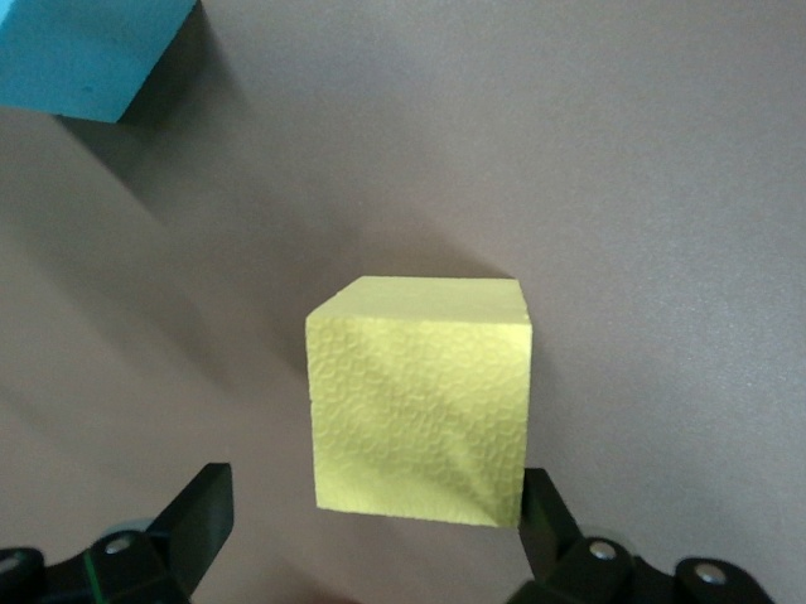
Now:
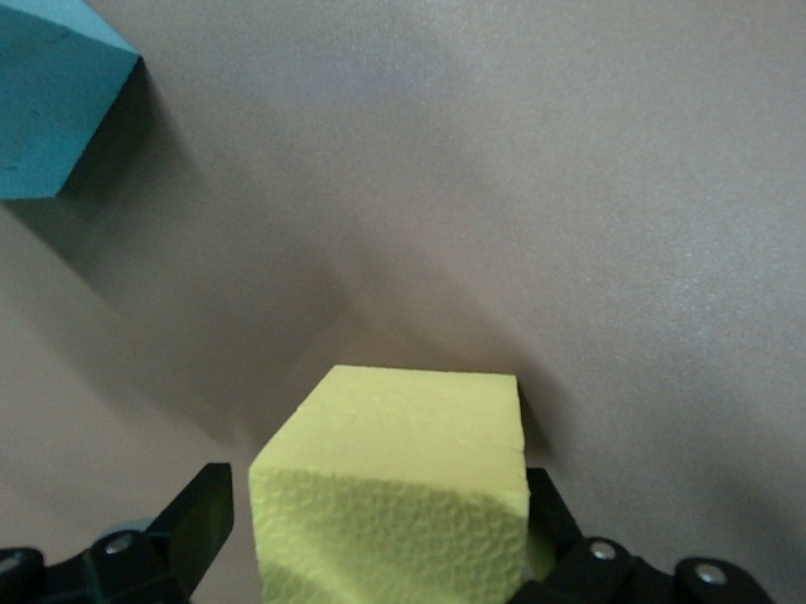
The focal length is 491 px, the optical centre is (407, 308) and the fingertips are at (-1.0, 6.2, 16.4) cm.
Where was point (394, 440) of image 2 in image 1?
[418, 303]
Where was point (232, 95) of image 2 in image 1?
[277, 33]
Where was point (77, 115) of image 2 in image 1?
[144, 46]
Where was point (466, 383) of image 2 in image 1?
[475, 283]
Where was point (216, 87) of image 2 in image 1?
[263, 26]
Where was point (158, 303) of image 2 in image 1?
[202, 218]
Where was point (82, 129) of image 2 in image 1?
[147, 59]
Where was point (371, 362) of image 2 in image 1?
[392, 273]
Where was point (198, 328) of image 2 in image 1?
[238, 240]
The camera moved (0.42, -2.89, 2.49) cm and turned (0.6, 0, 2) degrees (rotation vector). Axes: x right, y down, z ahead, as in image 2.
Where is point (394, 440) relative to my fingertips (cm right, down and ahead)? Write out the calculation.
Same point in image 1: (418, 303)
Lens distortion: small
Corrected for the turn = (418, 303) rotated by (-0.6, 0, -2) degrees = (418, 308)
Shift in y = 308 - 440 = -132 px
Pixels from centre = 308 - 308 = 0 px
Depth = (focal length · move down - pixels from centre · move ahead) / shift = (491 · (-2.89) - 0 · 2.49) / (-132) = (-1418.99 - 0) / (-132) = -1418.99 / (-132) = 10.7 cm
Right of the camera = (x - centre x) · depth / focal length = (394 - 407) · 10.7 / 491 = -0.3 cm
Down from the camera = (y - centre y) · depth / focal length = (440 - 308) · 10.7 / 491 = 2.9 cm
From the fingertips = (right, down, depth) - fingertips = (-0.3, 2.9, 10.7) - (-1.0, 6.2, 16.4) = (0.7, -3.3, -5.7) cm
If I closed now, would that point be between the fingertips? no
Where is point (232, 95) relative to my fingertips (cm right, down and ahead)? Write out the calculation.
Same point in image 1: (277, 33)
Lens distortion: small
Corrected for the turn = (277, 33) rotated by (-0.6, 0, -2) degrees = (268, 44)
Shift in y = 44 - 95 = -51 px
Pixels from centre = 44 - 308 = -264 px
Depth = (focal length · move down - pixels from centre · move ahead) / shift = (491 · (-2.89) - (-264) · 2.49) / (-51) = (-1418.99 - (-657.36)) / (-51) = -761.63 / (-51) = 14.9 cm
Right of the camera = (x - centre x) · depth / focal length = (232 - 407) · 14.9 / 491 = -5.3 cm
Down from the camera = (y - centre y) · depth / focal length = (95 - 308) · 14.9 / 491 = -6.5 cm
From the fingertips = (right, down, depth) - fingertips = (-5.3, -6.5, 14.9) - (-1.0, 6.2, 16.4) = (-4.3, -12.7, -1.5) cm
If I closed now, would that point be between the fingertips? no
